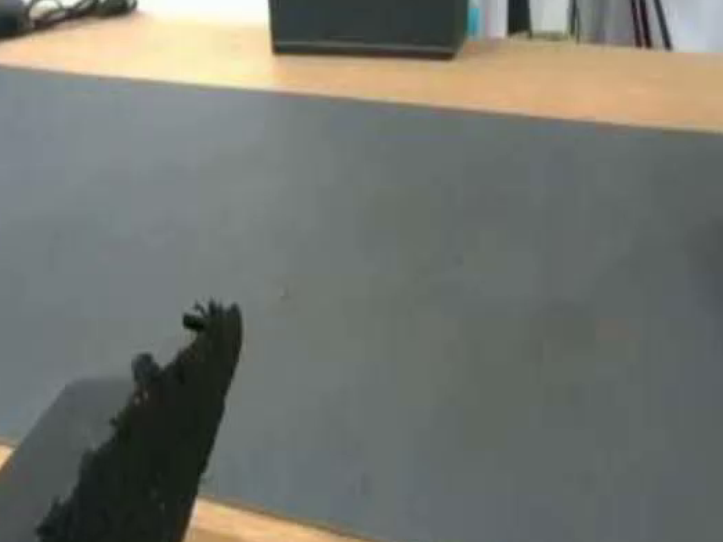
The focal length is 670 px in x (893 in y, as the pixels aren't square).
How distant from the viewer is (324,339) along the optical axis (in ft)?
1.178

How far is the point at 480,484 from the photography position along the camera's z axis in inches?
10.67

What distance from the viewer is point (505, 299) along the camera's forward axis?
1.222 feet

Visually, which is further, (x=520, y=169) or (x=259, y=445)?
(x=520, y=169)

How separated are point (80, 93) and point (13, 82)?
0.295 ft

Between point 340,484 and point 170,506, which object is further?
point 340,484

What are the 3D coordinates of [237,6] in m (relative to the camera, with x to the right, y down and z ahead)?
(-0.167, -0.273, 0.998)

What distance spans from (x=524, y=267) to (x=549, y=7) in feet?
5.775

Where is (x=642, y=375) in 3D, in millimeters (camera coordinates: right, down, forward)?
(135, 38, 310)

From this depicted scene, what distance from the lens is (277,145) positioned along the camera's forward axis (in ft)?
1.858

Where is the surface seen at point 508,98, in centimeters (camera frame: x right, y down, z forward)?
(13.9, -12.2, 63.9)

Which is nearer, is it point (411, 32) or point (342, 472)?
point (342, 472)

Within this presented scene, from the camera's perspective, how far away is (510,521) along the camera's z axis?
0.834 feet

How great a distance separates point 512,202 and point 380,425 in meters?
0.207

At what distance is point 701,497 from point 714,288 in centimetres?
14.1

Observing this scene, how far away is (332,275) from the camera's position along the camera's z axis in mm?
405

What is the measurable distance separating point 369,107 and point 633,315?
0.338 m

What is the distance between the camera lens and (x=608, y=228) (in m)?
0.427

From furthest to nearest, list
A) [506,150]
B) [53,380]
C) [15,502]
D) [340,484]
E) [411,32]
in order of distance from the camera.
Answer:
1. [411,32]
2. [506,150]
3. [53,380]
4. [340,484]
5. [15,502]

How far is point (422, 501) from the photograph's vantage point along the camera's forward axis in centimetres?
26.8

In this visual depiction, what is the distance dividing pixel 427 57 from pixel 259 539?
0.551 m

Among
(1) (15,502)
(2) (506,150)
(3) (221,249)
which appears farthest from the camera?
(2) (506,150)

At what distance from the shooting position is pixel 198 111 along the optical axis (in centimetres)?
64.1
